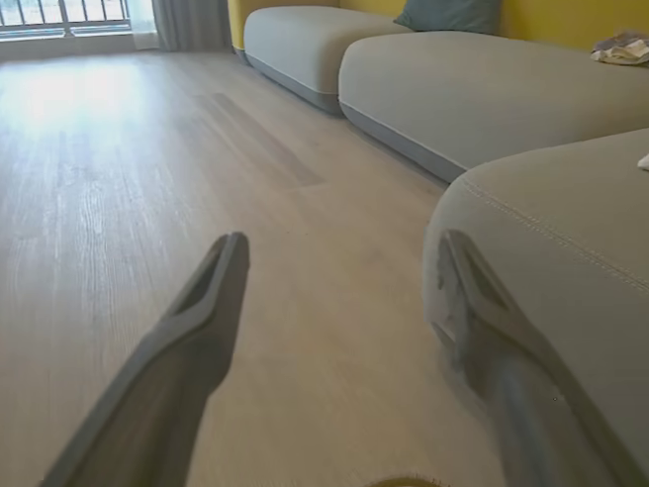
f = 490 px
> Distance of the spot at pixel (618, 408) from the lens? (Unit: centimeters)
About 46.0 cm.
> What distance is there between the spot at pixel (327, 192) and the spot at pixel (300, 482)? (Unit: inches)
32.0 in
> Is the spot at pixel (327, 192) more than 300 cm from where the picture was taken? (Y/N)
N.
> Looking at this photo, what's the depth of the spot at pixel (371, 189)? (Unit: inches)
The spot at pixel (371, 189) sits about 52.7 in away.
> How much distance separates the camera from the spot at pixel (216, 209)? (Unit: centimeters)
It's about 124.3 cm away.
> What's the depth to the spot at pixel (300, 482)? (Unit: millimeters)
About 645 mm from the camera.
